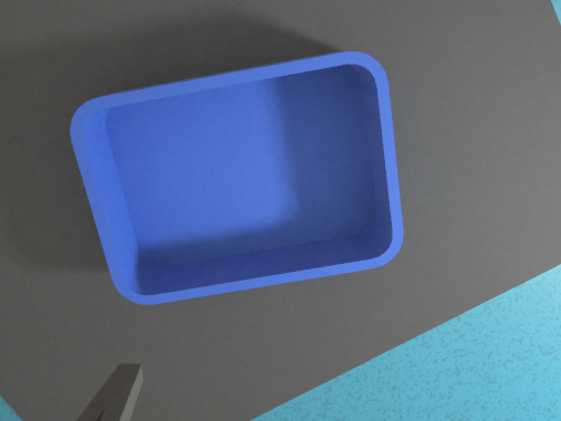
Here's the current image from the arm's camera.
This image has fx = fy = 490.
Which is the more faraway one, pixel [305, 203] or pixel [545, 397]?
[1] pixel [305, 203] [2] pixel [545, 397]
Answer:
[2]
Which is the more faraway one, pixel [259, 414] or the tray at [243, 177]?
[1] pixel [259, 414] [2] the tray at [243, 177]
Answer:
[1]
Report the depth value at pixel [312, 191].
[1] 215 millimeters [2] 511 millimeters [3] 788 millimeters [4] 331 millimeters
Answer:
[4]
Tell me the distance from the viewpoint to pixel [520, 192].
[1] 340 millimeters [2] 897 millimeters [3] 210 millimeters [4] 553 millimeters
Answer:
[1]
